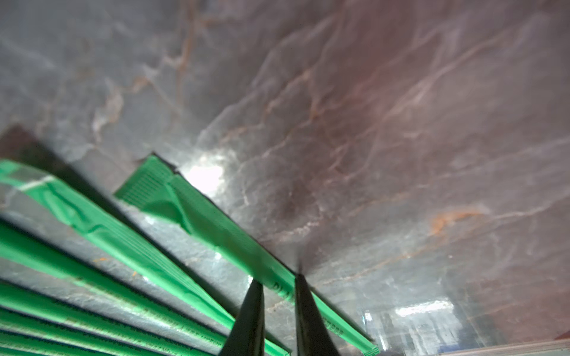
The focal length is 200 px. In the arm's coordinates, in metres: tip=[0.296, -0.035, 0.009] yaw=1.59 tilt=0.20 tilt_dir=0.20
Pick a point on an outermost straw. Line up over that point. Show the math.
Outermost straw: at (216, 228)
Spot straight below the gripper: (282, 287)
Offset right in the image ≈ -0.023 m
Offset up in the image ≈ 0.042 m
Image right, in the arm's axes = (cos(yaw), sin(yaw)) = (cos(1.59), sin(1.59)) = (-0.019, 1.000)
Image up, in the arm's axes = (-sin(yaw), cos(yaw)) = (-1.000, -0.019)
Move = offset right × image right + offset up × image up = -0.023 × (-0.019, 1.000) + 0.042 × (-1.000, -0.019) = (-0.042, -0.024) m
Goal = tip + move = (0.296, -0.035) + (-0.042, -0.024) = (0.254, -0.059) m
Distance to move = √((-0.042)² + (-0.024)²) = 0.048 m
Lined up to begin with (within 0.02 m)? 0.048 ≥ 0.02, so no
